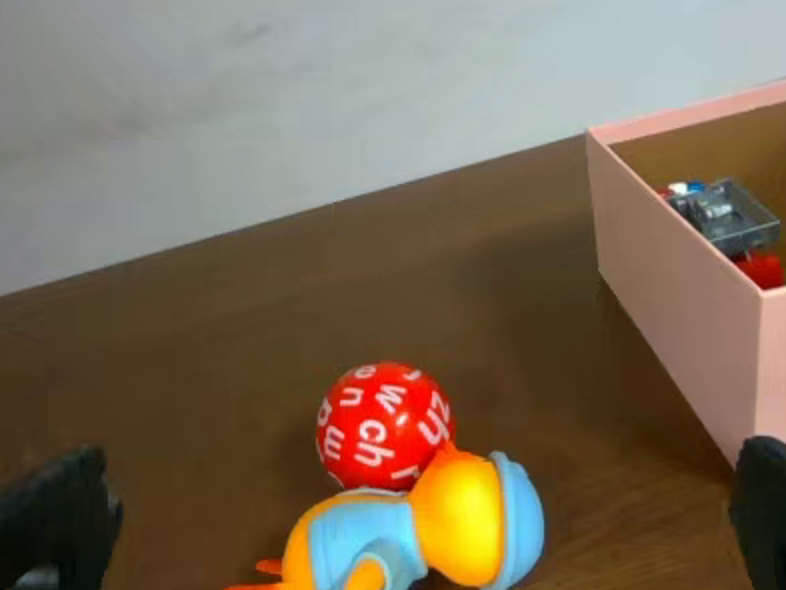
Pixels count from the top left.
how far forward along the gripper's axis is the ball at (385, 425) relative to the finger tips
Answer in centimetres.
15.2 centimetres forward.
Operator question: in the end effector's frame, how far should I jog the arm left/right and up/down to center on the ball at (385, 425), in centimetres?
You'd move 2.0 centimetres to the left and 12.5 centimetres down.
